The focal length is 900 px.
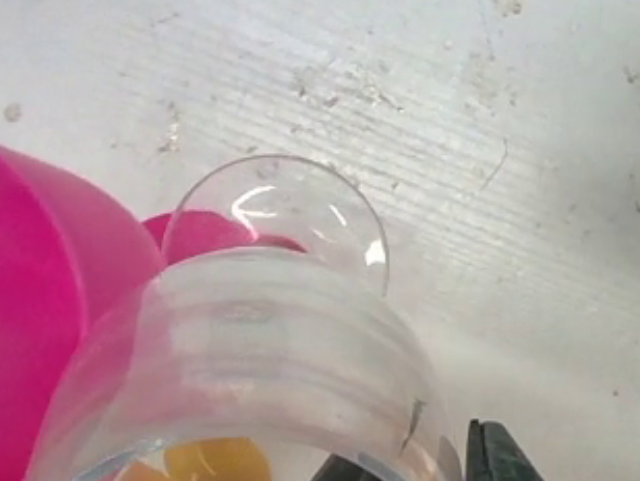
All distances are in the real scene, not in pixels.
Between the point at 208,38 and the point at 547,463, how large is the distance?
7.88 inches

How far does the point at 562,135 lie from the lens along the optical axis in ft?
1.05

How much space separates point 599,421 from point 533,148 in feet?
0.34

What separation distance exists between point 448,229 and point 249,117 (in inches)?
3.32

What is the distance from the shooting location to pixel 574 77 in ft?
1.05

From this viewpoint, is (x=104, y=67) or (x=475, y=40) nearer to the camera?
(x=475, y=40)

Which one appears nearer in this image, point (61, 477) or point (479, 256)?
point (61, 477)

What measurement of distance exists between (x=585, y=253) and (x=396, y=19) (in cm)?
10.9

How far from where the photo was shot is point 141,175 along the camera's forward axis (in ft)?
1.15

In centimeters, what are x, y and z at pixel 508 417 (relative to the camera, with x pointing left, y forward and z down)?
(-6.9, 31.9, 6.5)

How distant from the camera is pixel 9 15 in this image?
14.30 inches

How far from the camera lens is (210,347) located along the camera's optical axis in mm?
125

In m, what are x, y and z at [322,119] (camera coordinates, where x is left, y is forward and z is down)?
(-0.002, 0.338, -0.044)

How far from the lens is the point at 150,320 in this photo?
0.14m

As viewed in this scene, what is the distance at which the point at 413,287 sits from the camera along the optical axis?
0.33 meters

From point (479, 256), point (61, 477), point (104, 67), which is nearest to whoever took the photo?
point (61, 477)

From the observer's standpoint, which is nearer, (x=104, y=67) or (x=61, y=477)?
(x=61, y=477)

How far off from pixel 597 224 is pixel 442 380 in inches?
3.14

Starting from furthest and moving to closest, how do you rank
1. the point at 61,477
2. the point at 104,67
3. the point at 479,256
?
the point at 104,67
the point at 479,256
the point at 61,477

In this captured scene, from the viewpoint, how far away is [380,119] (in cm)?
33.4

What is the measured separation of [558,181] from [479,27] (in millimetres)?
62

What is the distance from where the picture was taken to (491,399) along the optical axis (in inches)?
12.63

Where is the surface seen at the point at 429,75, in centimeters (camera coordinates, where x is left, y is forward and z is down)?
(-4.1, 33.1, -5.9)
